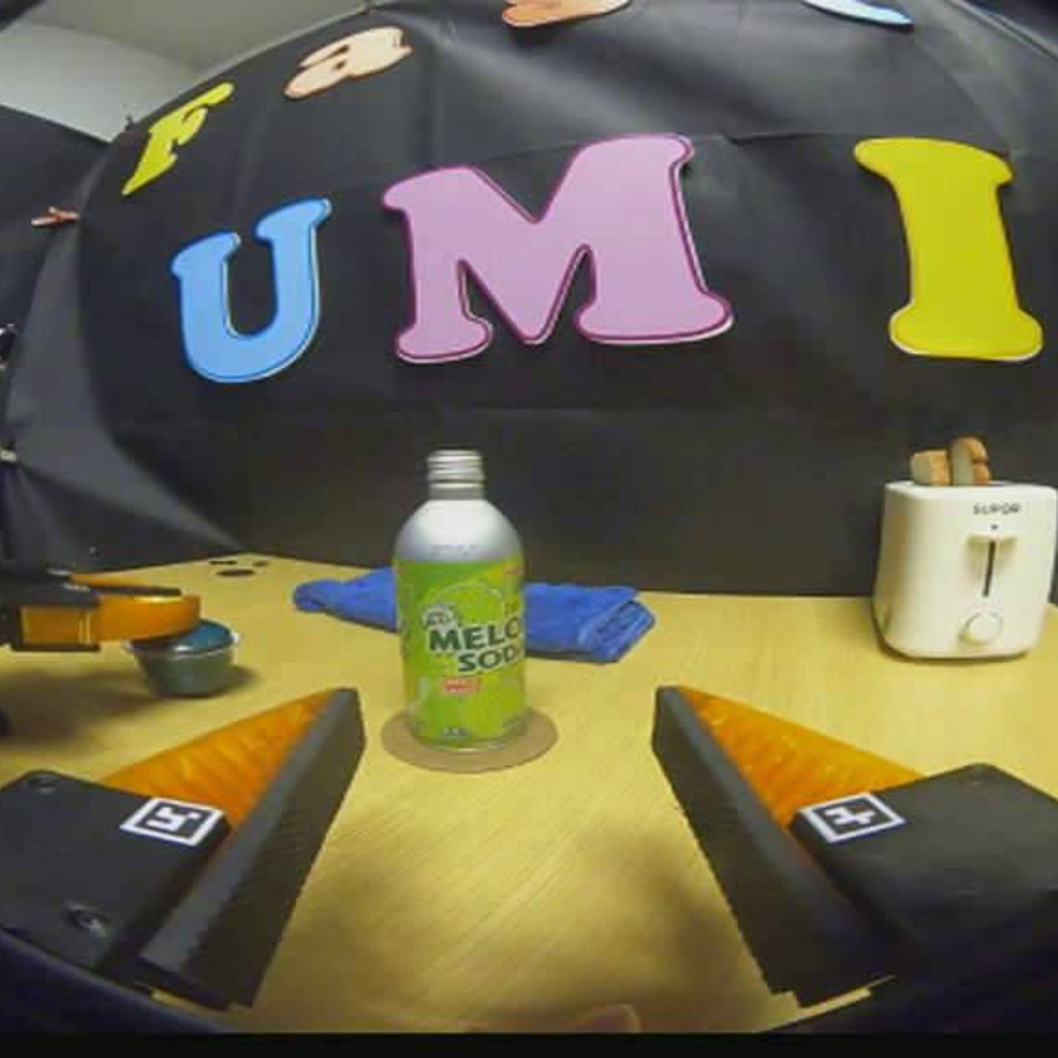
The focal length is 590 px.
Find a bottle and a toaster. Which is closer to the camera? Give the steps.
Bottle: at (457, 541), depth ≈ 26.4 cm
Toaster: at (965, 532), depth ≈ 30.7 cm
Depths: 26.4 < 30.7
Closer to the camera: bottle
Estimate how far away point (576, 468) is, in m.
0.604
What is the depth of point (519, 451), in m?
0.625
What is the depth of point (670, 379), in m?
0.549
